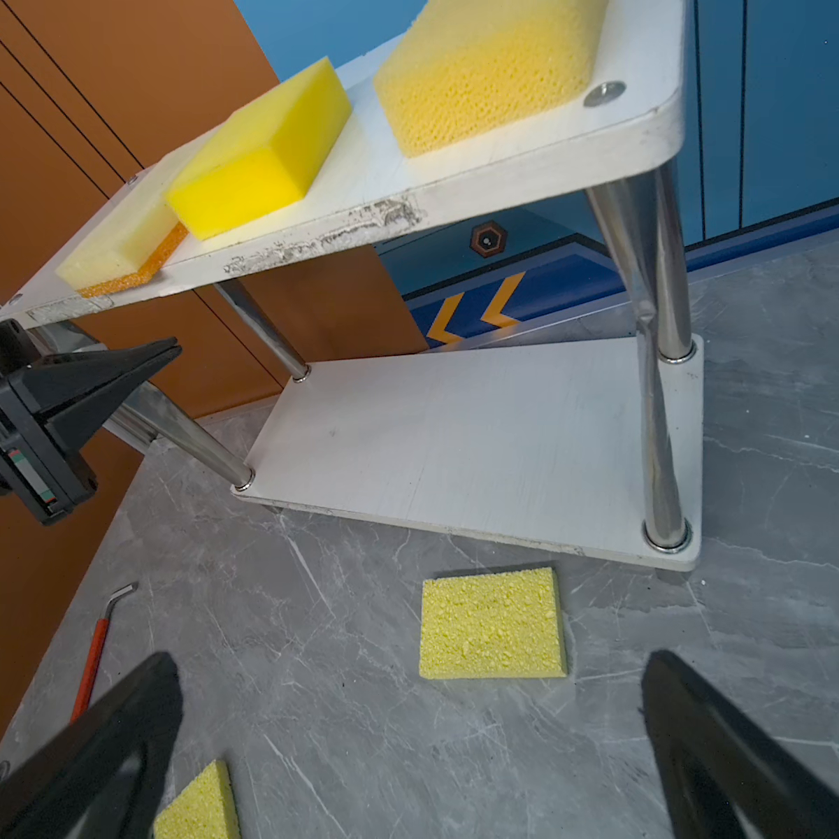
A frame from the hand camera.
### Find the offset of the top board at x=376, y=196 from the fingertip point, expressed in the gripper frame. Roughly is fine.
Left by 1 cm, up by 8 cm, forward by 12 cm

### Find the offset of the bright yellow sponge at x=250, y=173 from the fingertip point, expressed in the gripper frame. Roughly is fine.
Left by 7 cm, up by 8 cm, forward by 16 cm

### What's the approach-axis offset to the thick yellow sponge at x=488, y=616 from the fingertips? Roughly is fine.
Approximately 23 cm

